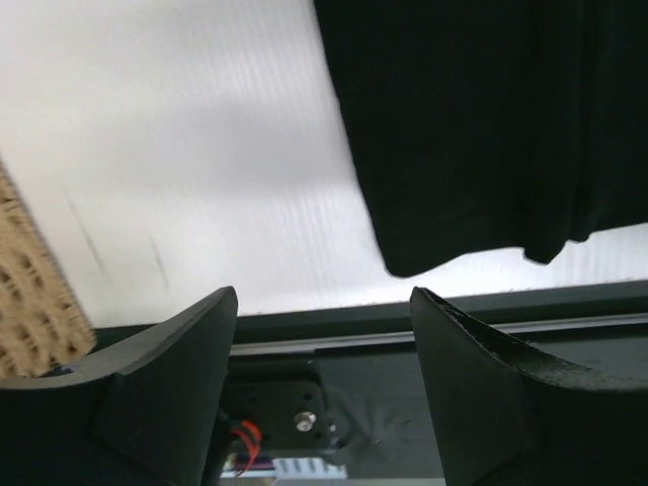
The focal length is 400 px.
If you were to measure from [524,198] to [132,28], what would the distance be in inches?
8.04

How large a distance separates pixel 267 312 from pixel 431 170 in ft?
0.45

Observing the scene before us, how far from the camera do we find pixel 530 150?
184 mm

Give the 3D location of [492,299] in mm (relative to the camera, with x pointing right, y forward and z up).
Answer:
(100, 237, -30)

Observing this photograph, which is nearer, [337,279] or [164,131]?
[164,131]

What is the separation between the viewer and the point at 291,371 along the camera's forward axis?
0.28 metres

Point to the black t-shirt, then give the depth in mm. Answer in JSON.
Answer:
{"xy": [486, 122], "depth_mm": 183}

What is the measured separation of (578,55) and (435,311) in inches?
5.24

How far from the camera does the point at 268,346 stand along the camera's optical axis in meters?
0.28

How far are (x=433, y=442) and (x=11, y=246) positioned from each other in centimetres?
30.8

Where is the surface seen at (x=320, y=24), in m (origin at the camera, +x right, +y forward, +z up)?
(-0.003, 0.177, 0.101)

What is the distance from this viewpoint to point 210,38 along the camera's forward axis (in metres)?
0.19

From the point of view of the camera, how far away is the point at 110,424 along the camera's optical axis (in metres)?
0.07

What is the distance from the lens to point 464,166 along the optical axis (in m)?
0.19

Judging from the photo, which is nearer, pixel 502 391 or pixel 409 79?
pixel 502 391

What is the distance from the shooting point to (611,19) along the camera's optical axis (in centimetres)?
16.0

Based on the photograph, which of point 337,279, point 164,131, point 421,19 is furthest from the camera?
point 337,279

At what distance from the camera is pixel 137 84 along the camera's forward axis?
20.0 cm
